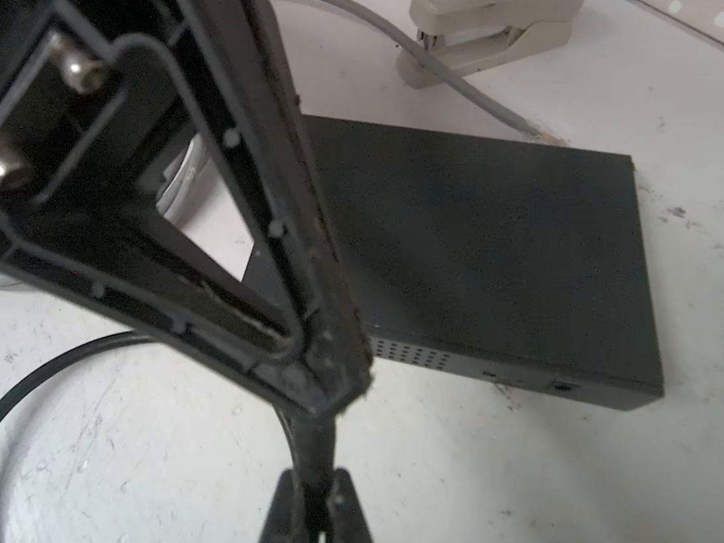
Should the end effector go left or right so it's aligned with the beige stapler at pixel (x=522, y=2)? right
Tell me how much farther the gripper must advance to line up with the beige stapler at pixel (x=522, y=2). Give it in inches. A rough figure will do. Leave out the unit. 8
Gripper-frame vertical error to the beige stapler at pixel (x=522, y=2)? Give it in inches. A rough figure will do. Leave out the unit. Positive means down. -3
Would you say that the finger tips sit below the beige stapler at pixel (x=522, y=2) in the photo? yes
